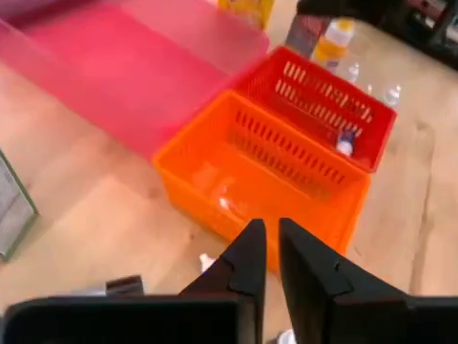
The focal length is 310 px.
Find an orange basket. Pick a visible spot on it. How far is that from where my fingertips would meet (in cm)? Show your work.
Where the fingertips would meet: at (269, 229), depth ≈ 11.0 cm
Orange basket: at (245, 170), depth ≈ 30.5 cm
Ahead = object depth - fingertip depth = 30.5 - 11.0 = 19.5 cm
Right of the fingertips ≈ -0.6 cm
Down from the fingertips ≈ -2.4 cm
Distance = sqrt(ahead^2 + right^2 + down^2) = sqrt(19.5^2 + (-0.6)^2 + (-2.4)^2) = 19.7 cm
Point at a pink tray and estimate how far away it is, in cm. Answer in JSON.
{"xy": [135, 58], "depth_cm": 36.0}
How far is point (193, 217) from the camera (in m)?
0.258
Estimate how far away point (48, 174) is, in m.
0.255
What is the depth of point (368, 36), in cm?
53.8
